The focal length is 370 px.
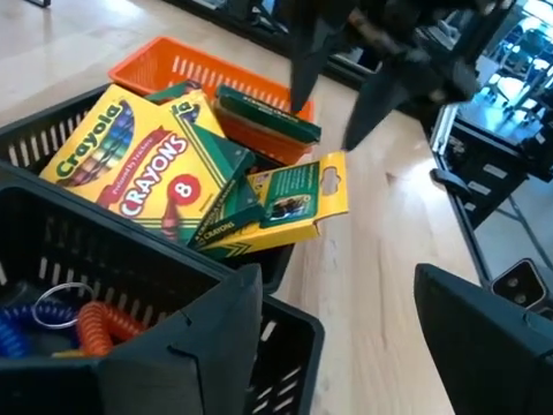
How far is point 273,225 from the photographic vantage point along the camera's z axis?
0.657 feet

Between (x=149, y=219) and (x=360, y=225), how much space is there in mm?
202

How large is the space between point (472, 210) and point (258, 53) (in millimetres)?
501

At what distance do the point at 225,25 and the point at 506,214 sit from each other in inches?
104.69

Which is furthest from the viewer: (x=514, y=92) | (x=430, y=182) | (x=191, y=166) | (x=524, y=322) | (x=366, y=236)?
(x=514, y=92)

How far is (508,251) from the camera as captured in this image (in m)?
2.181

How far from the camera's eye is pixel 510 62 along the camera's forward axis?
3.696 m

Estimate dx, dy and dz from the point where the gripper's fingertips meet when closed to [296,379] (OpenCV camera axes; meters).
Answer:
(-0.010, 0.050, 0.042)

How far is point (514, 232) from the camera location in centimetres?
242.7

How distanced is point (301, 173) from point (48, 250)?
139 mm

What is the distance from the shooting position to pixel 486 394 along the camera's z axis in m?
0.069

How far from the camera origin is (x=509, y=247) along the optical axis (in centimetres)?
223.9

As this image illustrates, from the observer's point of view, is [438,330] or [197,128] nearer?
[438,330]

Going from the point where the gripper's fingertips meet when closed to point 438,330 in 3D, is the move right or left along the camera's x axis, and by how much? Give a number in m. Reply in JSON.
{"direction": "right", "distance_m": 0.022}

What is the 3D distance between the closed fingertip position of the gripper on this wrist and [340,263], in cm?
18.7

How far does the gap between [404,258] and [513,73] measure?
437.3 cm

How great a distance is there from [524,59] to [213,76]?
4424 millimetres

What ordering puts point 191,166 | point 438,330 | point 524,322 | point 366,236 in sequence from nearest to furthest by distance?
point 524,322, point 438,330, point 191,166, point 366,236

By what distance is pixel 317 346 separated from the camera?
0.156m

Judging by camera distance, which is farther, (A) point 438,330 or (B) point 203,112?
(B) point 203,112

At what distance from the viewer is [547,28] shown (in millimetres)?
3483

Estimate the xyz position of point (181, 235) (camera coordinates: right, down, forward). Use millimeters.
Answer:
(-47, 14, 190)

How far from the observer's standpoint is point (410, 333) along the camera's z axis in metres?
0.260

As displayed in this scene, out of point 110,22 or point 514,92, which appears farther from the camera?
point 514,92

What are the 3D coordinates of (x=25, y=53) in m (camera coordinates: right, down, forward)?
(-0.226, -0.139, 0.352)

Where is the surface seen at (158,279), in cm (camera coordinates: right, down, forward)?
(-5.4, 3.3, 17.7)

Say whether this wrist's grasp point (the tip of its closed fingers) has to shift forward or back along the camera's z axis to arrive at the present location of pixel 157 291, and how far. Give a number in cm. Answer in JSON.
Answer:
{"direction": "forward", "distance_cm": 7.2}
